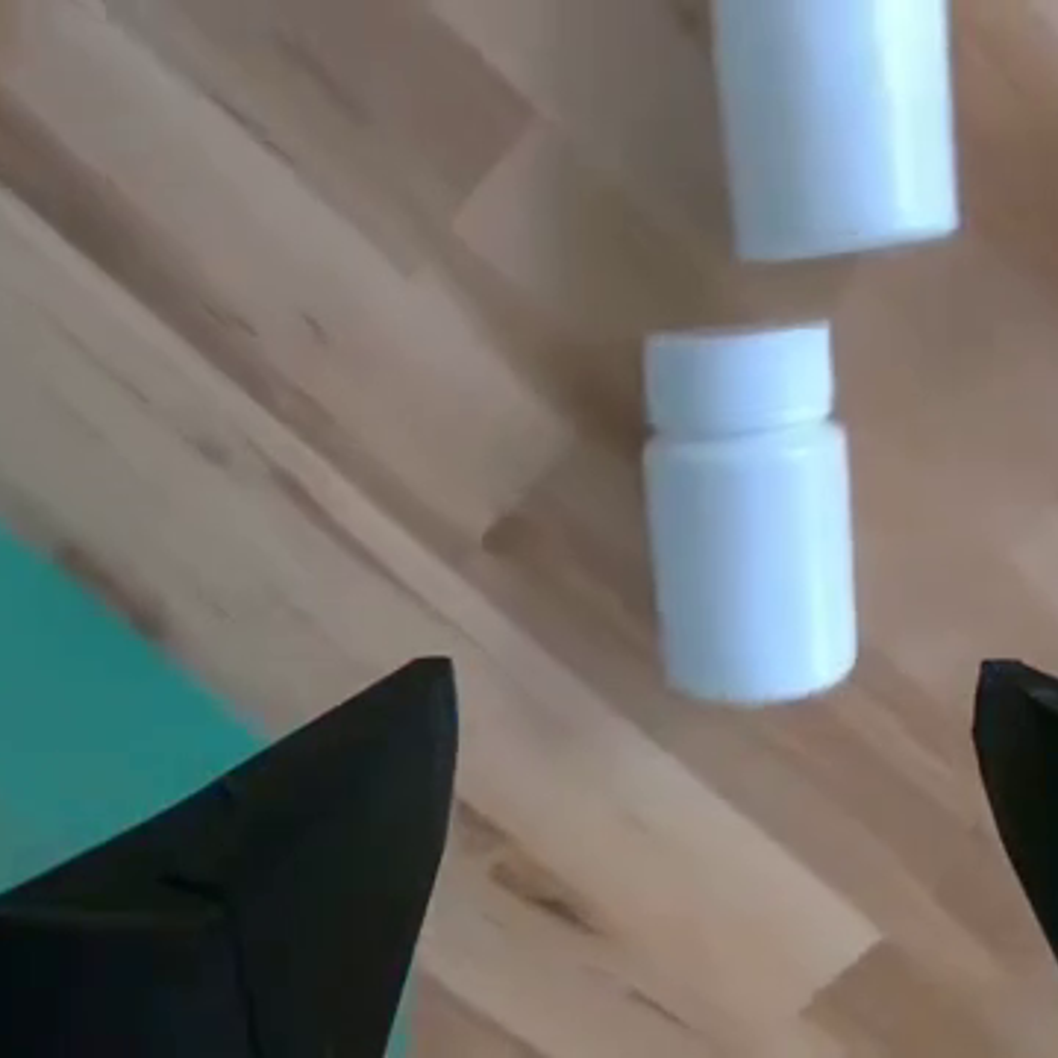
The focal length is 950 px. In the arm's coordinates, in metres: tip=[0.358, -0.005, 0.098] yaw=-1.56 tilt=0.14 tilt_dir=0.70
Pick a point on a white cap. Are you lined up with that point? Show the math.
White cap: pixel (736, 380)
Where the gripper would land: (732, 538)
Offset right in the picture ≈ -0.001 m
Offset up in the picture ≈ 0.029 m
Picture right, in the arm's axes = (cos(yaw), sin(yaw)) = (cos(-1.56), sin(-1.56)) = (0.011, -1.000)
Picture up, in the arm's axes = (-sin(yaw), cos(yaw)) = (1.000, 0.011)
Move = offset right × picture right + offset up × picture up = -0.001 × (0.011, -1.000) + 0.029 × (1.000, 0.011) = (0.029, 0.001) m
Goal = tip + move = (0.358, -0.005) + (0.029, 0.001) = (0.387, -0.004) m
Distance to move = √(0.029² + 0.001²) = 0.029 m
Lined up (within 0.02 m)? 0.029 ≥ 0.02, so no
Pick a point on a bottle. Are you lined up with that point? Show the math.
Bottle: pixel (745, 459)
Where the gripper would land: (732, 538)
Offset right in the picture ≈ 0.001 m
Offset up in the picture ≈ 0.015 m
Picture right, in the arm's axes = (cos(yaw), sin(yaw)) = (cos(-1.56), sin(-1.56)) = (0.011, -1.000)
Picture up, in the arm's axes = (-sin(yaw), cos(yaw)) = (1.000, 0.011)
Move = offset right × picture right + offset up × picture up = 0.001 × (0.011, -1.000) + 0.015 × (1.000, 0.011) = (0.015, -0.001) m
Goal = tip + move = (0.358, -0.005) + (0.015, -0.001) = (0.373, -0.006) m
Distance to move = √(0.015² + (-0.001)²) = 0.015 m
Lined up (within 0.02 m)? 0.015 < 0.02, so yes
